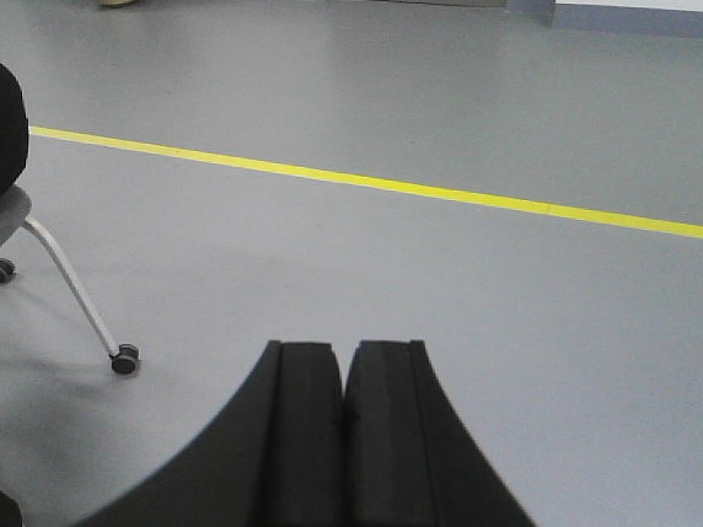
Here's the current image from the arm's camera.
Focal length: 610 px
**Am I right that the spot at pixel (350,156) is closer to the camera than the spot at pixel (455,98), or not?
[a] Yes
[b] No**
[a] Yes

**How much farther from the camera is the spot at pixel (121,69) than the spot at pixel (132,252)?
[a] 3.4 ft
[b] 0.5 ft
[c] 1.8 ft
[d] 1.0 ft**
[a] 3.4 ft

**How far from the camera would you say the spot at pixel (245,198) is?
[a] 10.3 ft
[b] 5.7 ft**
[b] 5.7 ft

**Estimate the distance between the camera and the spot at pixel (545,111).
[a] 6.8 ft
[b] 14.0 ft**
[a] 6.8 ft

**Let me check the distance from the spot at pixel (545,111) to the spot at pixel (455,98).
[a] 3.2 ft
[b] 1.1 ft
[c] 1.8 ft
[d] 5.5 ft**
[b] 1.1 ft

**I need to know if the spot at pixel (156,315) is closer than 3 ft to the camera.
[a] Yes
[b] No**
[b] No

